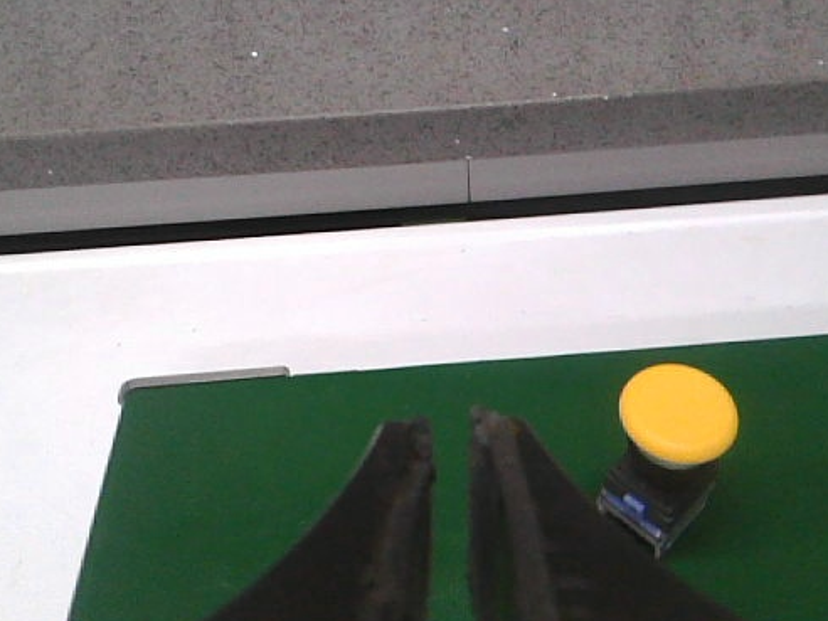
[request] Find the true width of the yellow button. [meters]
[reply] ~0.037 m
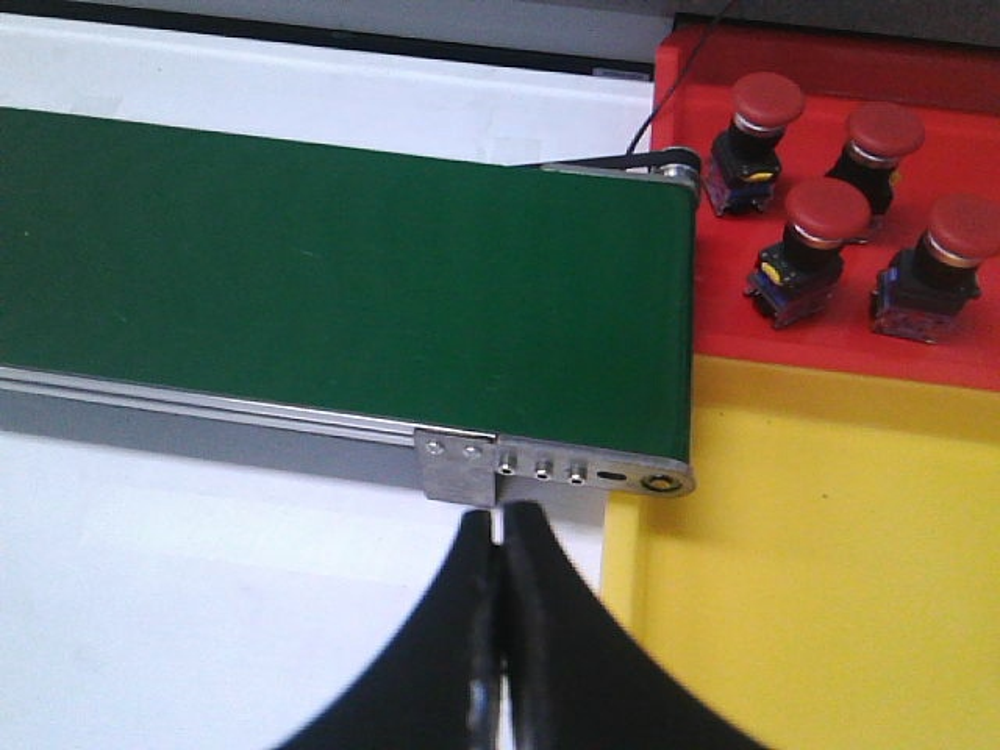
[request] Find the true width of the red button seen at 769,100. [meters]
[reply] ~0.035 m
